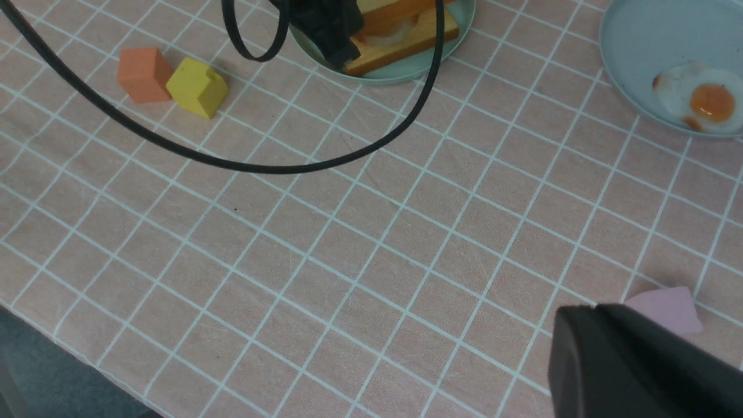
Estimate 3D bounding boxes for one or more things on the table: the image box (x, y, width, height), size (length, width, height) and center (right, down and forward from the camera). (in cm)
1. yellow block: [166, 57, 62, 61]; [3.8, 3.8, 3.6]; [-16.0, -10.9, 49.9] cm
2. orange block: [117, 47, 57, 56]; [3.9, 3.7, 3.7]; [-21.2, -12.5, 50.8] cm

